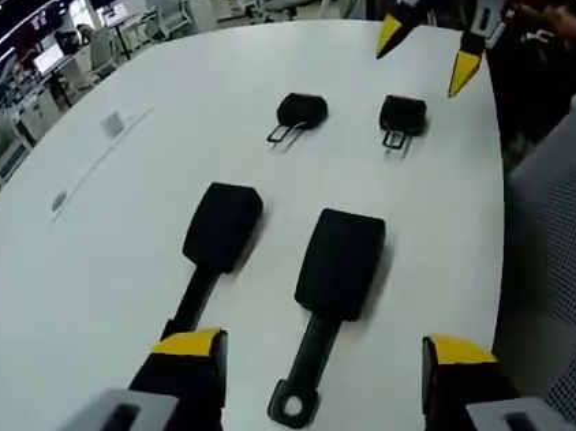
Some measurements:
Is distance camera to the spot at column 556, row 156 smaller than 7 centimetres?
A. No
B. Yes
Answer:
A
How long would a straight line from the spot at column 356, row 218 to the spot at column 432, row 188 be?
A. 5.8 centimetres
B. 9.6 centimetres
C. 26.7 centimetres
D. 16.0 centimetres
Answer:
B
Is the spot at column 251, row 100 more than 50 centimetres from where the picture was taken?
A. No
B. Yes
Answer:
A
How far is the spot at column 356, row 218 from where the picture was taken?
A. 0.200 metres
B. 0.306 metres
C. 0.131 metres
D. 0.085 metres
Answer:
A
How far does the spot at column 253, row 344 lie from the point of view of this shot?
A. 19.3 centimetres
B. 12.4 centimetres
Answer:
A
